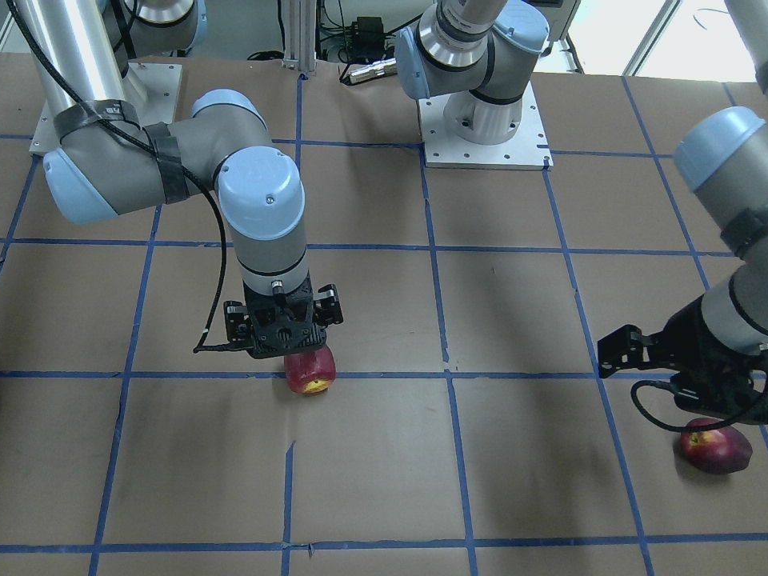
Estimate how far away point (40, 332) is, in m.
0.867
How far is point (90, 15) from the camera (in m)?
0.542
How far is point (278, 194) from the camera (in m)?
0.491
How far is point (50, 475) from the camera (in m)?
0.766
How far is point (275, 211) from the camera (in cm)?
49.7
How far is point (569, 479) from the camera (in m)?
0.794
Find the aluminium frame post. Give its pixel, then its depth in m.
(300, 15), 1.085 m
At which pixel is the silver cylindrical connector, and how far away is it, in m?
(386, 68), 1.167 m
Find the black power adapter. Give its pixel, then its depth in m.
(367, 34), 2.235 m
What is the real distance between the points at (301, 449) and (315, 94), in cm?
73.4
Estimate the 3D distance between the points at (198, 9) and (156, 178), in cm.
55.2
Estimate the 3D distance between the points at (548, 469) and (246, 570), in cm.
44.0
